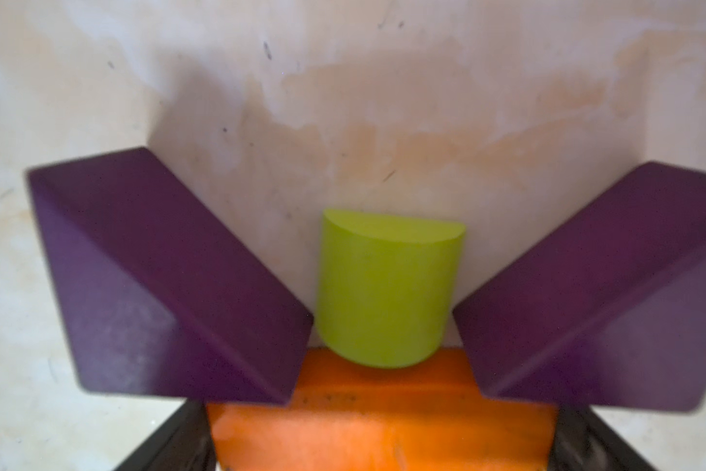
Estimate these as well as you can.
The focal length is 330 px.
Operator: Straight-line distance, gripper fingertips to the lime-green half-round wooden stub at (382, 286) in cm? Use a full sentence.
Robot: The gap between the jaw tips and the lime-green half-round wooden stub at (382, 286) is about 4.5 centimeters.
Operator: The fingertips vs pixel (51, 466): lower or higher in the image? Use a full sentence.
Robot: In the image, the fingertips appear higher than pixel (51, 466).
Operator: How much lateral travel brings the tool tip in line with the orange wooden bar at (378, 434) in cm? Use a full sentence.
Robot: The lateral move that lines the hand up with the orange wooden bar at (378, 434) is 0.3 centimeters right.
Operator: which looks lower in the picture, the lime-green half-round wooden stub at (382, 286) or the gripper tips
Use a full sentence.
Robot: The gripper tips are lower in the picture.
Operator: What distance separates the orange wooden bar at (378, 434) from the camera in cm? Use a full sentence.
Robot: The depth at the orange wooden bar at (378, 434) is 8.1 centimeters.
